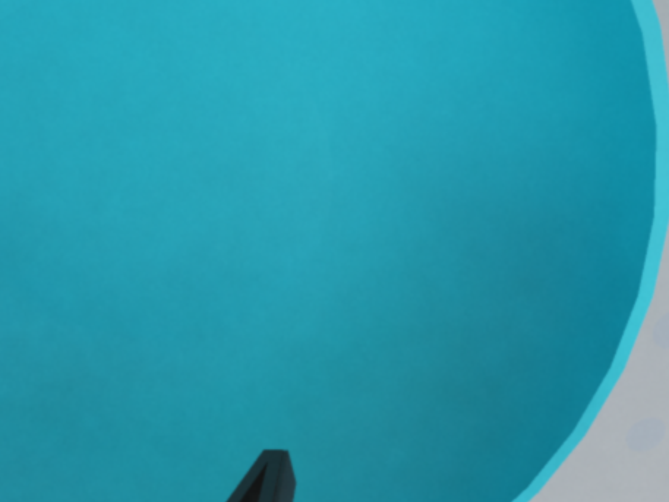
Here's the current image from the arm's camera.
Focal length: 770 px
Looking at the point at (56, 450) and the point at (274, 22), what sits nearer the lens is the point at (274, 22).
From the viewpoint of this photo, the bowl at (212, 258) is 7 in away.
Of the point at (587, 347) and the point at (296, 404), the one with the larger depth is the point at (296, 404).
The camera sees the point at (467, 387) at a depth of 7 in.
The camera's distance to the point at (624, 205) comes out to 5 in.
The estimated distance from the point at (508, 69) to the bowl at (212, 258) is 3 in.
